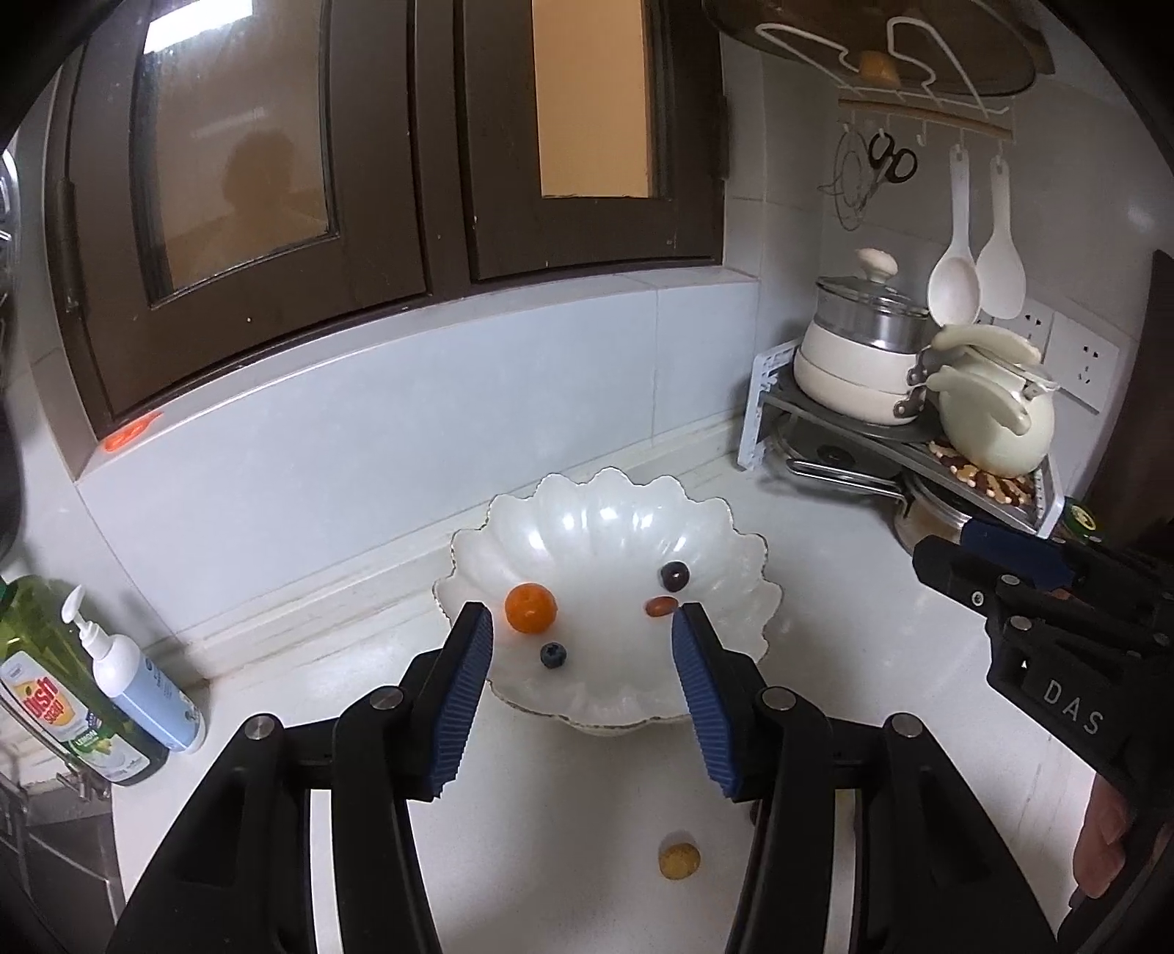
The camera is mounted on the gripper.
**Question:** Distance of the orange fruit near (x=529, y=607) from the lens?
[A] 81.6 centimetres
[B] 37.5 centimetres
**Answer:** B

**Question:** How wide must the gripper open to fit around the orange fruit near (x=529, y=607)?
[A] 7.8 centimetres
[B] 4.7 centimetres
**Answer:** B

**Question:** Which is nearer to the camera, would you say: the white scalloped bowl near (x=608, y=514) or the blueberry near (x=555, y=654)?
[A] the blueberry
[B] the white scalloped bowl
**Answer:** A

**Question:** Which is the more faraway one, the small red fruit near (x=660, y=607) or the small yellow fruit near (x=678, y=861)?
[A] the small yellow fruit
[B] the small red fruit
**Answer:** B

